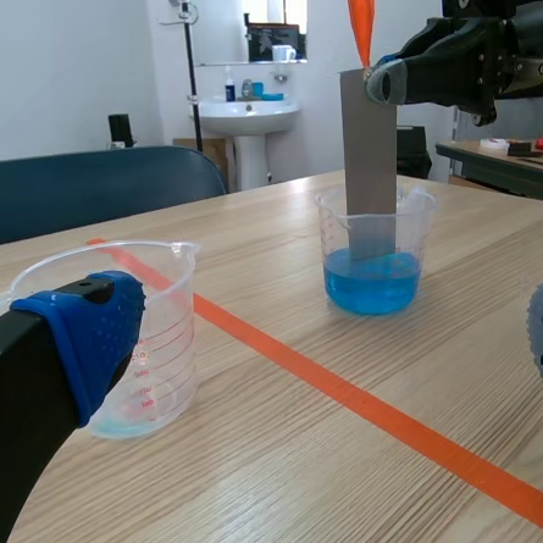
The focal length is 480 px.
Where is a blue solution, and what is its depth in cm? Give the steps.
Location: (377, 286)
Edges: (325, 279), (416, 285)
Size in pixels = √((416 − 325)² + (285 − 279)²) = 91 px
Real size ≈ 7.2 cm
Depth = focal length × real size / size in pixels = 480 × 7.2 / 91 = 38.0 cm
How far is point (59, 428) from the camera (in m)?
0.086
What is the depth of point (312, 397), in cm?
29.1
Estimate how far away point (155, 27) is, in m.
2.401
